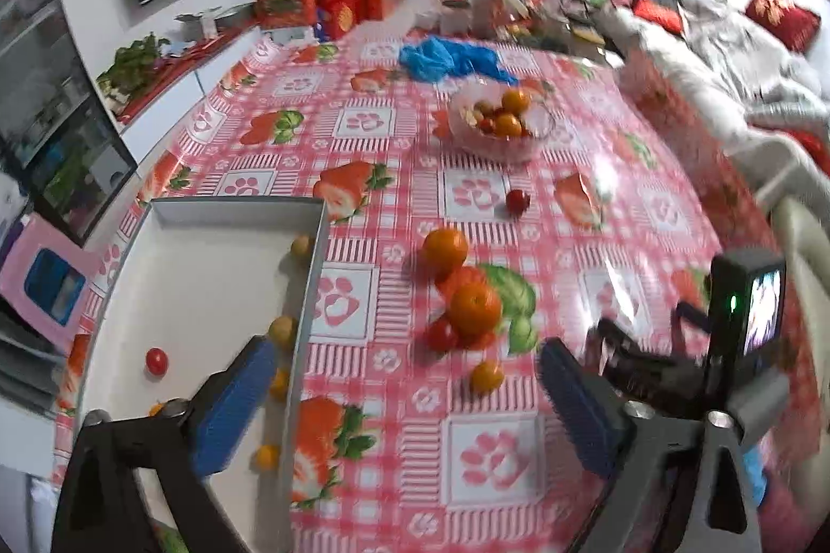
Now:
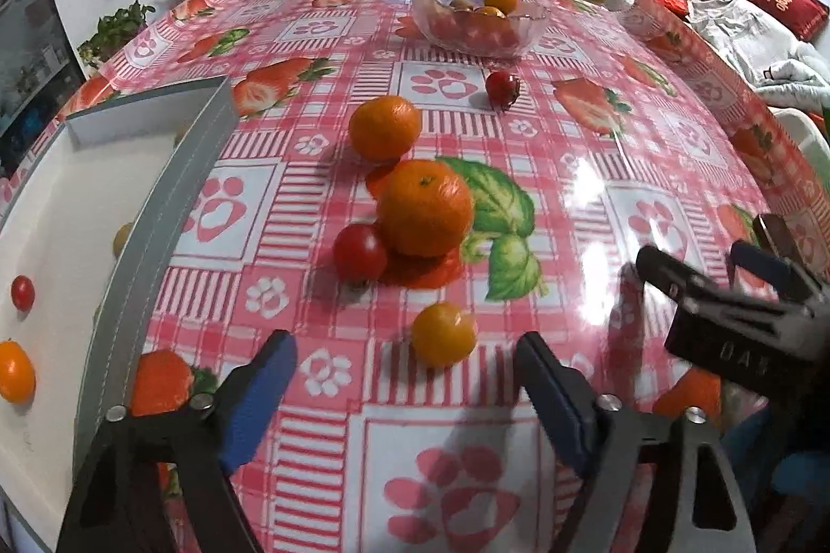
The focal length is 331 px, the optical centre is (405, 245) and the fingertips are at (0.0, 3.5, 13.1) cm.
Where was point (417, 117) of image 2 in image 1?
[466, 244]
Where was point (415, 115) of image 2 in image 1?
[466, 243]
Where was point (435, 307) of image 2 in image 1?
[483, 363]
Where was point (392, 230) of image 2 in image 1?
[458, 321]
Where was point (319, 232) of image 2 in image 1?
[412, 320]
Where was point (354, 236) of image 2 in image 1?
[441, 329]
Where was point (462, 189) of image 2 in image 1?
[496, 299]
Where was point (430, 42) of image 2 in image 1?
[462, 148]
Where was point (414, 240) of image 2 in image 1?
[470, 326]
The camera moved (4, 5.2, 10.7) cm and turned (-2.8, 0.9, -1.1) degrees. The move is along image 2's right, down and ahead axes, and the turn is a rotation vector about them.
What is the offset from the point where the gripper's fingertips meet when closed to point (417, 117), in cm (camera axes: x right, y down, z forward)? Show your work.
In image 1: (466, 244)
Lens distortion: small
Corrected for the turn = (466, 244) rotated by (2.8, -0.9, 1.1) degrees = (461, 229)
Shift in y = 229 - 117 = 112 px
Pixels from centre = 229 - 245 = -16 px
Depth = (focal length × move down - pixels from centre × move ahead) / shift = (331 × 5.2 - (-16) × 10.7) / 112 = (1721.2 - (-171.2)) / 112 = 1892.4 / 112 = 16.9 cm
Right of the camera ≈ 0.6 cm
Down from the camera ≈ -6.9 cm
Offset = (right, down, depth) - fingertips = (0.6, -6.9, 16.9) - (0.0, 3.5, 13.1) = (0.6, -10.4, 3.8) cm
Is that point where the fingertips would close? no
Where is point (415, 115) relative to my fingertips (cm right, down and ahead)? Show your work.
In image 1: (466, 243)
Lens distortion: small
Corrected for the turn = (466, 243) rotated by (2.8, -0.9, 1.1) degrees = (461, 228)
Shift in y = 228 - 115 = 113 px
Pixels from centre = 228 - 245 = -17 px
Depth = (focal length × move down - pixels from centre × move ahead) / shift = (331 × 5.2 - (-17) × 10.7) / 113 = (1721.2 - (-181.9)) / 113 = 1903.1 / 113 = 16.8 cm
Right of the camera ≈ 0.6 cm
Down from the camera ≈ -7.0 cm
Offset = (right, down, depth) - fingertips = (0.6, -7.0, 16.8) - (0.0, 3.5, 13.1) = (0.6, -10.5, 3.7) cm
Is that point where the fingertips would close? no
